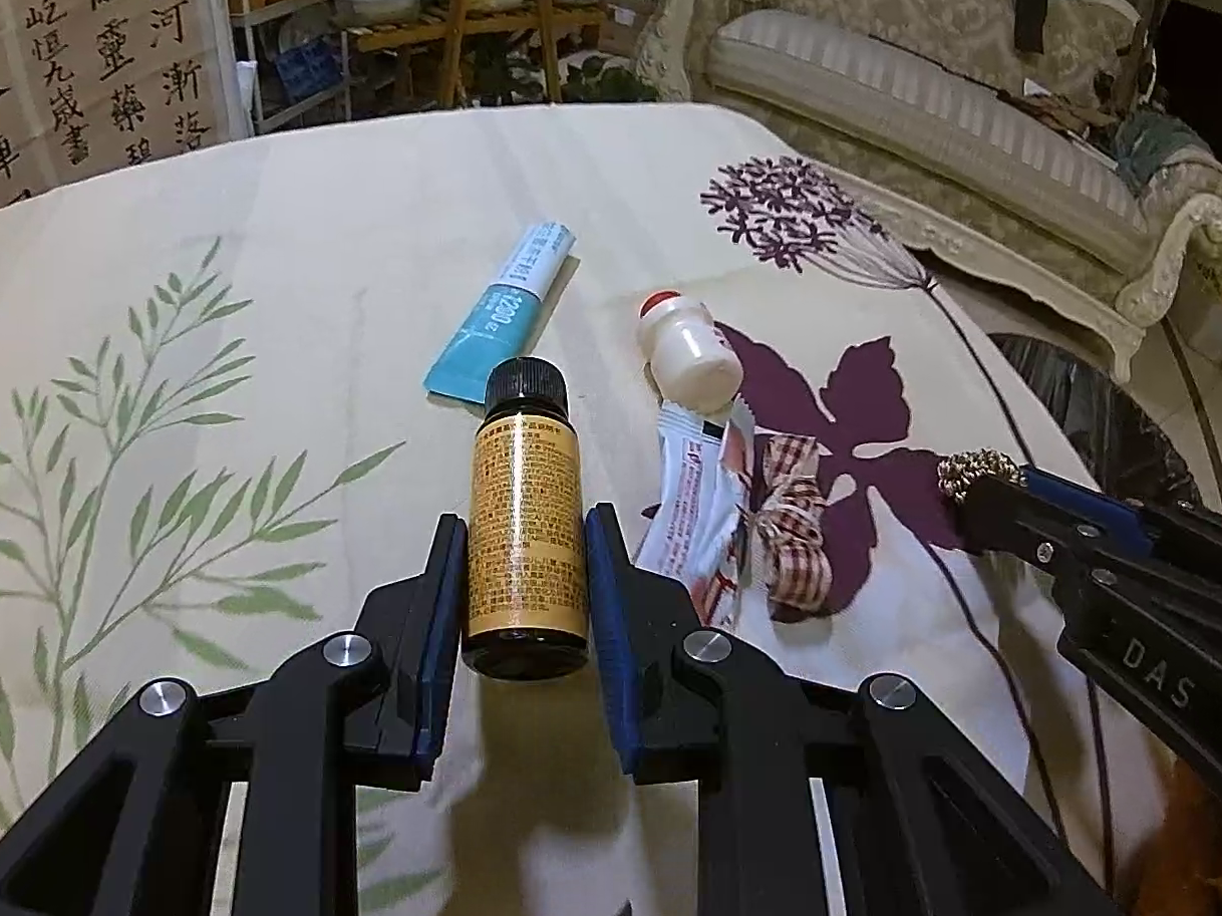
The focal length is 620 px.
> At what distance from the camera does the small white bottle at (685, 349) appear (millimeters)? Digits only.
177
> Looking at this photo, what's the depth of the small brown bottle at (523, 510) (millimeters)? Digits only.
113
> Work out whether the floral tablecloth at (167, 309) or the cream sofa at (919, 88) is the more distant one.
cream sofa
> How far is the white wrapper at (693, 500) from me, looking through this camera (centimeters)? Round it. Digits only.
15
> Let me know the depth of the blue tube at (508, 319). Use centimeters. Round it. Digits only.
20
